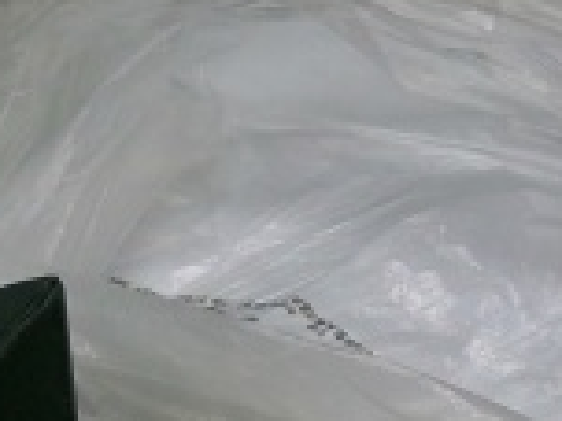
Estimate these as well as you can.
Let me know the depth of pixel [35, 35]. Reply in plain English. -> Approximately 29.8 centimetres.
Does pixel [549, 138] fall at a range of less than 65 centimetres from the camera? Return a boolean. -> true
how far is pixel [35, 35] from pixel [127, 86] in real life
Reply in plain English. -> Roughly 3.6 centimetres.
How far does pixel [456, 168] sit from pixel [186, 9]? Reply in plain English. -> Straight line: 11.7 centimetres.
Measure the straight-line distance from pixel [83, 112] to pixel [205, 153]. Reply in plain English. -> Approximately 6.3 centimetres.
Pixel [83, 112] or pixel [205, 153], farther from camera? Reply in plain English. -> Pixel [205, 153] is deeper.
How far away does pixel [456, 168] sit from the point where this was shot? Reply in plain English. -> About 31.1 centimetres from the camera.
